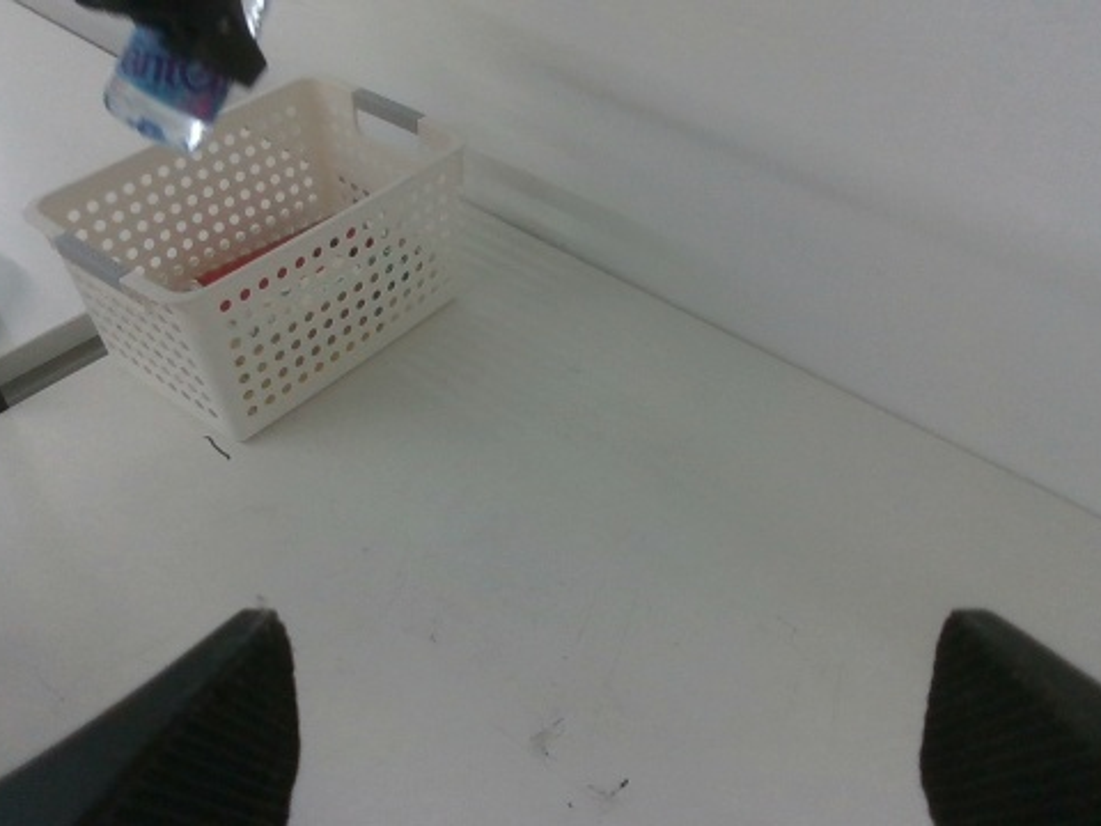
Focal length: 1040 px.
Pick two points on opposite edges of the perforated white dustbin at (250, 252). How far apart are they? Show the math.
True size ≈ 30.0 cm
Endpoints: (103, 343), (446, 134)
Apparent size = √((446 − 103)² + (343 − 134)²) = 402 px
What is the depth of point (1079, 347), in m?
0.644
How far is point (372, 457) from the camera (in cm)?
74.8
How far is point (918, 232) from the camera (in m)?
0.679
